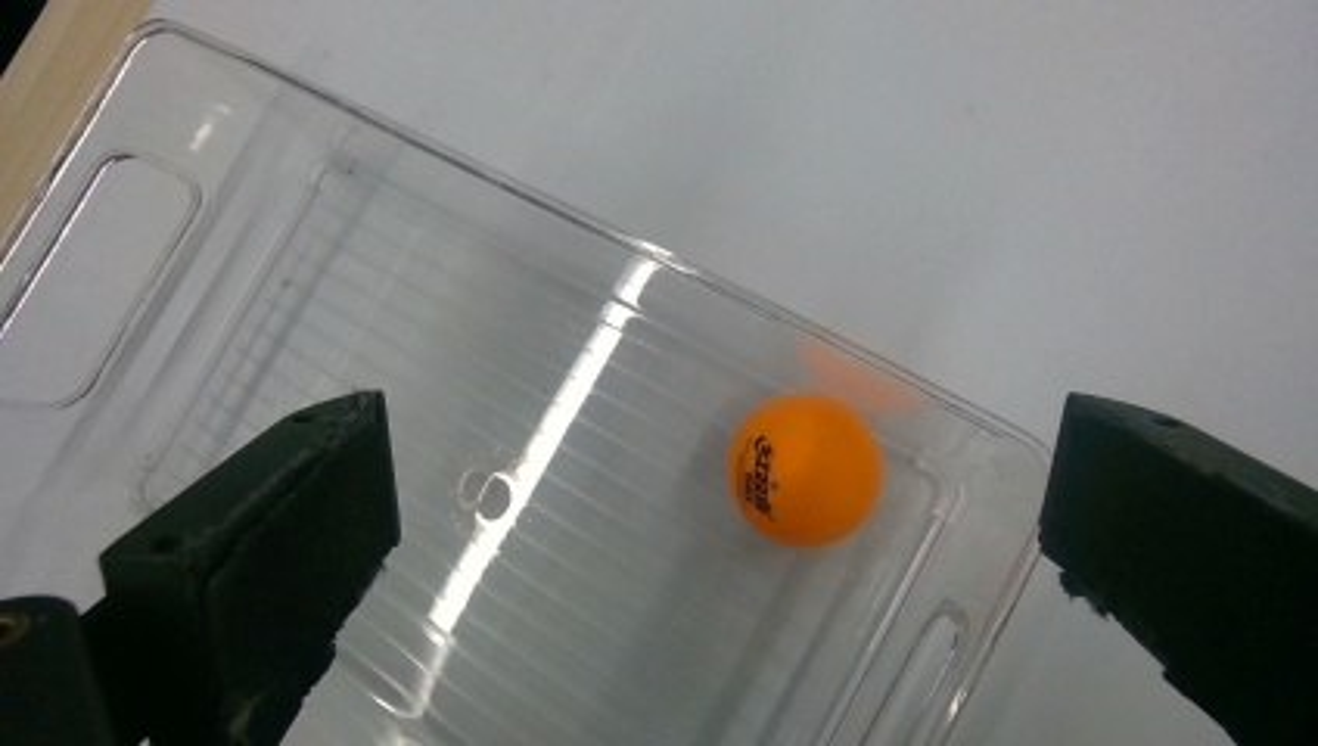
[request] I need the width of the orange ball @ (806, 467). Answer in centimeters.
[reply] roughly 4cm
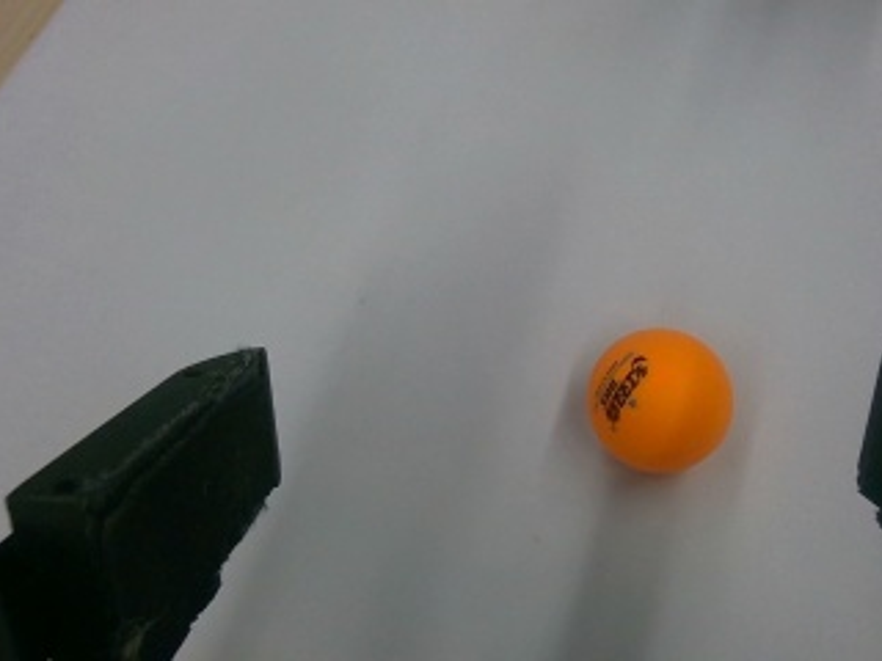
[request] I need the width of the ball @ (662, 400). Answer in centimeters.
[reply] roughly 4cm
